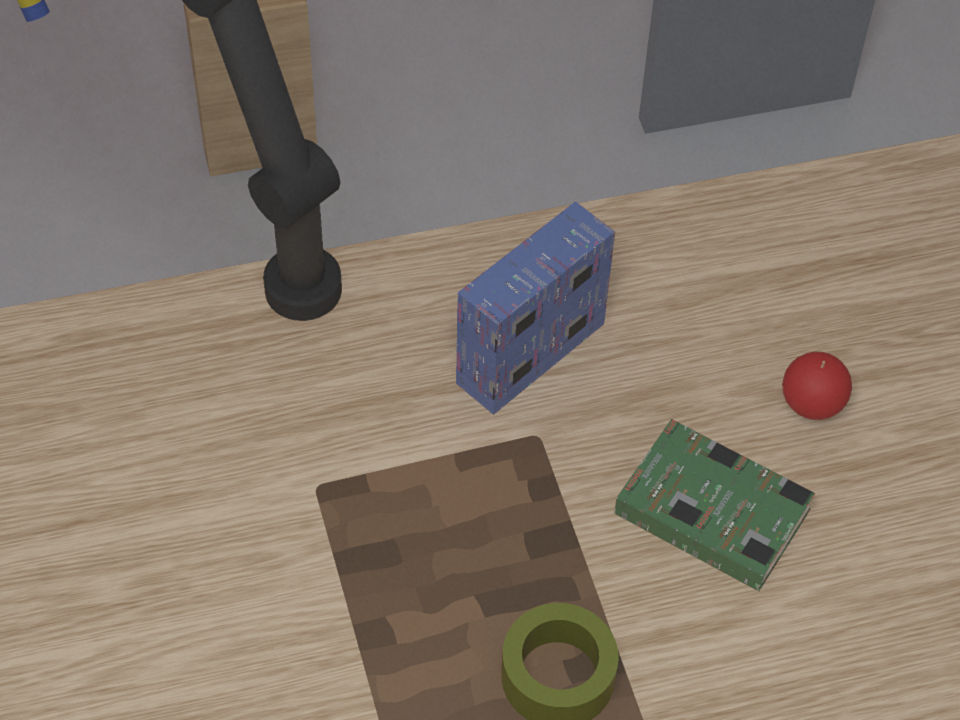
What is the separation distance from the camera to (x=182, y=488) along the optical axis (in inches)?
81.66

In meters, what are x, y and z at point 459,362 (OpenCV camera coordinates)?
(-0.022, 0.003, 2.121)

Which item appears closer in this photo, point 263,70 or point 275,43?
point 263,70

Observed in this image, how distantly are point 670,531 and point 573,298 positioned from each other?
27.3 centimetres

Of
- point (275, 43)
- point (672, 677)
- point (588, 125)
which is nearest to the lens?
point (672, 677)

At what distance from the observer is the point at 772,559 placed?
2001 mm

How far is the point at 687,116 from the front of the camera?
357.0 cm

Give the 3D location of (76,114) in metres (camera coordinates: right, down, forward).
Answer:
(-0.740, -0.450, 3.585)

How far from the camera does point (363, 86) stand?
364.0 centimetres

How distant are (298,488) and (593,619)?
1.171 feet

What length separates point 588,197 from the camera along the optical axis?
11.460 feet

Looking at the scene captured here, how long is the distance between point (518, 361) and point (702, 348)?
0.757 ft

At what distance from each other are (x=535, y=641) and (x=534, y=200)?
5.350 feet

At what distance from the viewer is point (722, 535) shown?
79.38 inches

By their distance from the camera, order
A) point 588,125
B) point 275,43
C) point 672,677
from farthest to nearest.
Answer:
point 588,125
point 275,43
point 672,677

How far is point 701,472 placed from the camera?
206.1 cm

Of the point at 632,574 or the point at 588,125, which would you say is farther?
the point at 588,125

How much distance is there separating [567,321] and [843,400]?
0.309 m

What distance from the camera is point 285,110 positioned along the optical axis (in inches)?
78.72

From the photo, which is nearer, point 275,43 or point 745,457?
point 745,457

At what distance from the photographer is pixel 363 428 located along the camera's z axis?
2123 millimetres

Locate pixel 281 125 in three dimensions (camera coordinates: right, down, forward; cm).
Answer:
(-20.3, -24.0, 200.3)

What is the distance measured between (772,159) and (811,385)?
152.5 centimetres
